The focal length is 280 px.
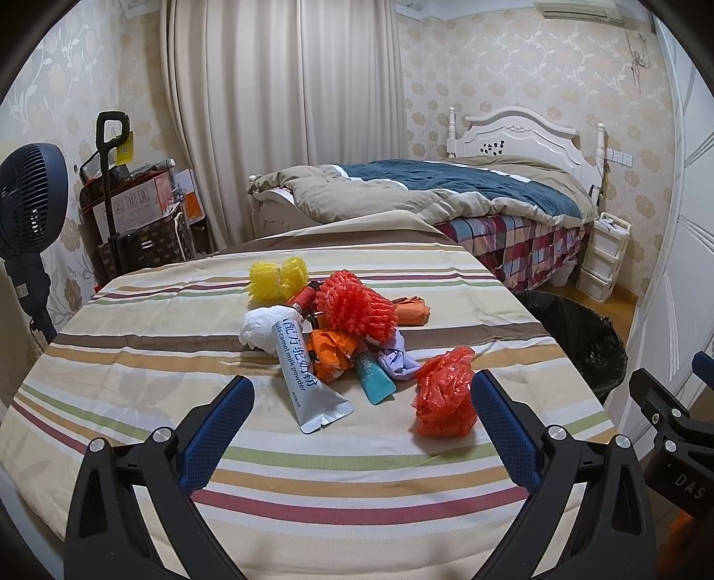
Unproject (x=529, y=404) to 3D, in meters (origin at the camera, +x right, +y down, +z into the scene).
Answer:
(0.145, 0.089, 0.189)

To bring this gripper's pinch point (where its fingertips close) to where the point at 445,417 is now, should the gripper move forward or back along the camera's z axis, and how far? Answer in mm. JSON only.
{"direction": "forward", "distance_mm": 33}

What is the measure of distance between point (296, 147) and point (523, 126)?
1.889 metres

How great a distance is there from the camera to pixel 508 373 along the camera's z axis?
8.68 inches

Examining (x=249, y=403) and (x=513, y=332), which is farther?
(x=513, y=332)

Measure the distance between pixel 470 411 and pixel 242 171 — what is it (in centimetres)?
206.9

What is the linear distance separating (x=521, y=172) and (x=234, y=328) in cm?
202.4

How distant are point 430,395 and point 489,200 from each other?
0.752m

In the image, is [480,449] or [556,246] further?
[556,246]

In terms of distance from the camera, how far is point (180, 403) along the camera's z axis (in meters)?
0.201

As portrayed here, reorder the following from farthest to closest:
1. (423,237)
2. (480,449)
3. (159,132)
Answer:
(159,132) → (423,237) → (480,449)

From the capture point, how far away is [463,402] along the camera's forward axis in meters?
0.161

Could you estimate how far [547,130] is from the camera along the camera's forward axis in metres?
1.473

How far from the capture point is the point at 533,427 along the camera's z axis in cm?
6.7

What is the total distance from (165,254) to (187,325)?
0.923 meters

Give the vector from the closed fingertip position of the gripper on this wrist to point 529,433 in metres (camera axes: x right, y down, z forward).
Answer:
(0.052, 0.006, -0.066)

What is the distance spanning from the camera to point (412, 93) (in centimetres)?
215.4

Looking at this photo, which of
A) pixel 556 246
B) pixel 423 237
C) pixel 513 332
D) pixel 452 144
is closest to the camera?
pixel 513 332

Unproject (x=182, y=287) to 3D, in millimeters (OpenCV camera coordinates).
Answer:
(-298, -22, 393)

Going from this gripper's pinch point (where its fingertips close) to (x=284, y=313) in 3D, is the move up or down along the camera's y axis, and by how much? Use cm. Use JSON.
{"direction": "up", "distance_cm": 2.2}

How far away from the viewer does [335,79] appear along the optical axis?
5.612ft

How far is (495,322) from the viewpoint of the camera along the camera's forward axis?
28.3 cm

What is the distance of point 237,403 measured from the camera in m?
0.094

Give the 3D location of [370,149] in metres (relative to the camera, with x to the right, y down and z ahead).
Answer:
(0.103, -1.370, 2.227)

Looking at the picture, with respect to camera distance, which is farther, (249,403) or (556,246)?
(556,246)

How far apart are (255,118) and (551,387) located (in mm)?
2183

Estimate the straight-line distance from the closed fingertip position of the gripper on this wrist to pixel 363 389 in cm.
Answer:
10.0
